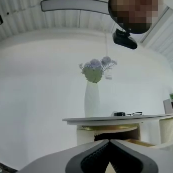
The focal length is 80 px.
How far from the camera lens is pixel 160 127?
462mm

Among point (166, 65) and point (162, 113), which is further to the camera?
point (166, 65)

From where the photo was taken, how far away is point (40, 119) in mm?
757

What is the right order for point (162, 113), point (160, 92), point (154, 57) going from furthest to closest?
point (154, 57) > point (160, 92) > point (162, 113)

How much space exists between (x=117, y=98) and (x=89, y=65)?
648 mm

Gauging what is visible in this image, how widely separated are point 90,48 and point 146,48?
1450 millimetres

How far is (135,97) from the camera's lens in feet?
2.88

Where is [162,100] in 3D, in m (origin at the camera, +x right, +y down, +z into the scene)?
(1.284, 0.188, 0.867)

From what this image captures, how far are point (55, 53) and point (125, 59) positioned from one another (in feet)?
3.69

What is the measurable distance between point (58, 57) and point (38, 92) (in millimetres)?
550

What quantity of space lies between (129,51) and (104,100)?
1170 mm

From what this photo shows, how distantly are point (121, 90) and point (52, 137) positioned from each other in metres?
0.98

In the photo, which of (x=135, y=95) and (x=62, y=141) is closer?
(x=62, y=141)

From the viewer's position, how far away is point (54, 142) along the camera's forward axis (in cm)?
65.3

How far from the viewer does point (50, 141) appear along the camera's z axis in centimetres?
65.9

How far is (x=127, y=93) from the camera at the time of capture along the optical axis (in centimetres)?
90.3

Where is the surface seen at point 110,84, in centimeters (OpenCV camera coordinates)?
(30.0, -3.2, 95.4)

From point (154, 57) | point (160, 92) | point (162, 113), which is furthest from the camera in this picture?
point (154, 57)

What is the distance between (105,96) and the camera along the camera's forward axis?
34.56 inches

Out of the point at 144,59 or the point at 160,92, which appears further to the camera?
the point at 144,59

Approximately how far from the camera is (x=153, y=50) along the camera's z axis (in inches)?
60.41

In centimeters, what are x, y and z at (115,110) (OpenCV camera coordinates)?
(32.4, 28.3, 79.6)

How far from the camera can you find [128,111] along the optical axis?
0.79 m
